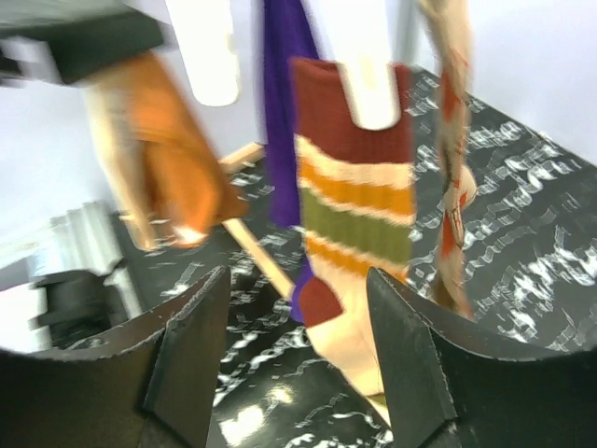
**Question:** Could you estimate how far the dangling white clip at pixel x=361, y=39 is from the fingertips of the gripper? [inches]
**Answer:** 4.1

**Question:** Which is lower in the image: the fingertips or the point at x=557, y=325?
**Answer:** the point at x=557, y=325

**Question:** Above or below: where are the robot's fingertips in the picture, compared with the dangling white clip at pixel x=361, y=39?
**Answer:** below

